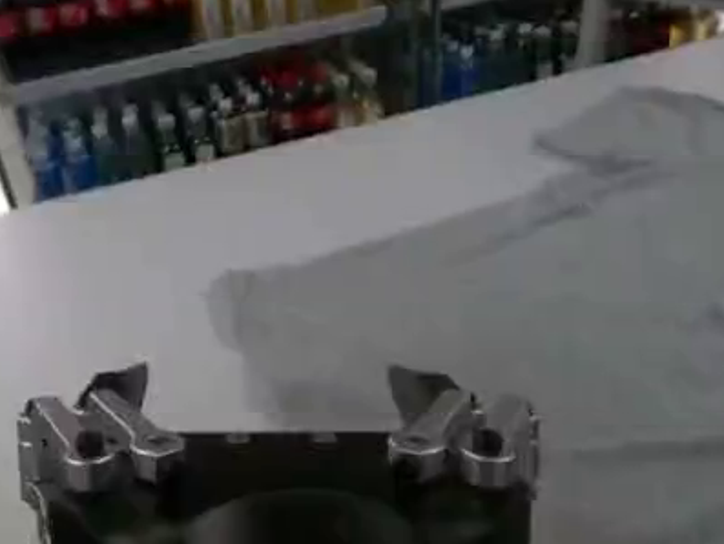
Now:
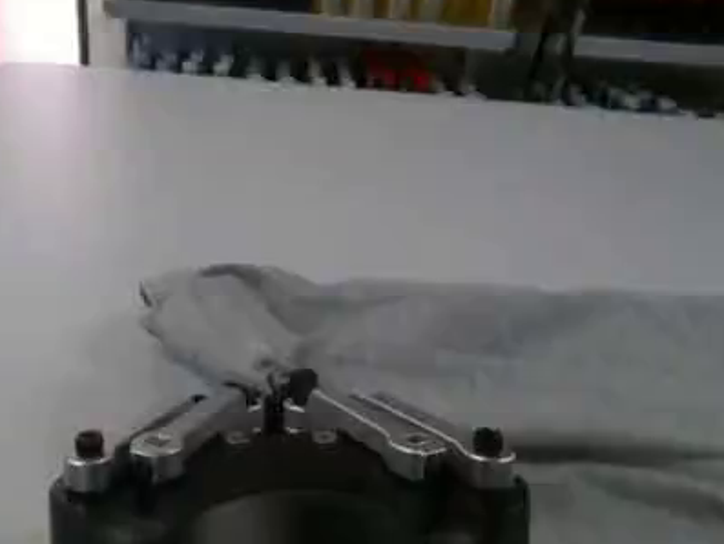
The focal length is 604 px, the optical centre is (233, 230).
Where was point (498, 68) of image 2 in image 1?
[379, 37]
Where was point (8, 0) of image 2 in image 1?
out of view
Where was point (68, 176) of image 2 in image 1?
[153, 340]
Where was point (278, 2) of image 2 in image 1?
[164, 43]
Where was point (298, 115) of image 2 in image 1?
[298, 187]
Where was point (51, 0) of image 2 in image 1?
out of view
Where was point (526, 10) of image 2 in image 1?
out of view
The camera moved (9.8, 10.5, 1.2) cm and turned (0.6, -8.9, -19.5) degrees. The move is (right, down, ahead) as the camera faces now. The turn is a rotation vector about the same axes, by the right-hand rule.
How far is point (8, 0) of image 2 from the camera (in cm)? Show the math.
Same point in image 1: out of view, so can't triangulate
Estimated depth ≈ 193.0 cm
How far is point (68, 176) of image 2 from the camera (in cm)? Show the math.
Same point in image 1: (153, 340)
Lens distortion: small
Without the rotation = (153, 340) rotated by (-0.6, 8.9, 19.5) degrees = (213, 328)
Shift in y = 328 - 176 = 152 px
Pixels from centre = 328 - 230 = 98 px
Depth = (focal length · move down - pixels from centre · move ahead) / shift = (604 · 10.5 - 98 · 1.2) / 152 = (6342 - 117.6) / 152 = 6224.4 / 152 = 40.9 cm
